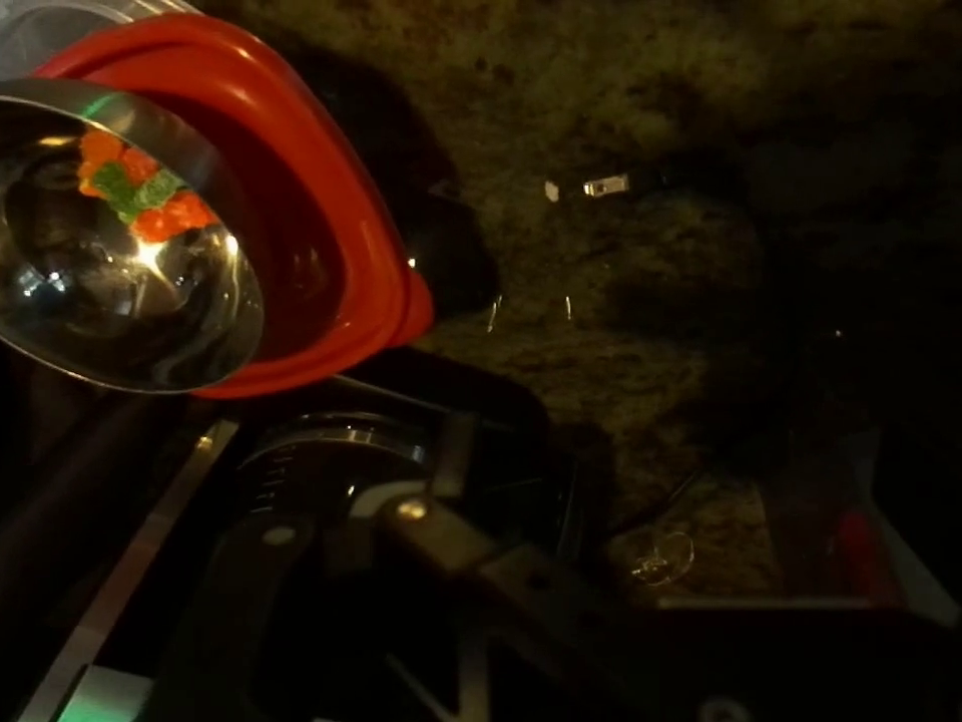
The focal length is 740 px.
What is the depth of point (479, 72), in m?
0.350
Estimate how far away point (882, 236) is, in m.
0.391
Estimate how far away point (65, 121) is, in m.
0.265
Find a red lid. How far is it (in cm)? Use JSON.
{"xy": [346, 297], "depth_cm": 31.0}
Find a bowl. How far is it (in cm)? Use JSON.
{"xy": [70, 209], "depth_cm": 29.0}
